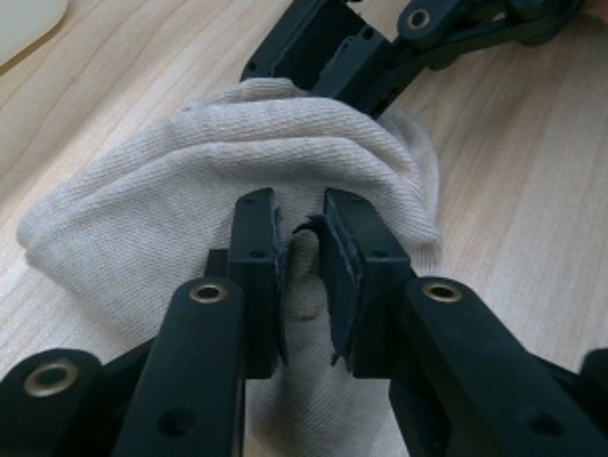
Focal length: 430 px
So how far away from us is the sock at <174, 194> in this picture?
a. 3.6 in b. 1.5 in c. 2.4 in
a
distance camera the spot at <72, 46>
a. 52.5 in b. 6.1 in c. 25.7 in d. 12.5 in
b
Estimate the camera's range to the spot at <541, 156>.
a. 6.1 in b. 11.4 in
a
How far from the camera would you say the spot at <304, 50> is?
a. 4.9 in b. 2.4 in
a
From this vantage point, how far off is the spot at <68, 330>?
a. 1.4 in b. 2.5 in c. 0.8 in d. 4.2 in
d
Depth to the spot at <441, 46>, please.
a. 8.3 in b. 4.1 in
b
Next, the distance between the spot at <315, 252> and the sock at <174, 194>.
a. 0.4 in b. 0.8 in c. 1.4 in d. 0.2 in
c
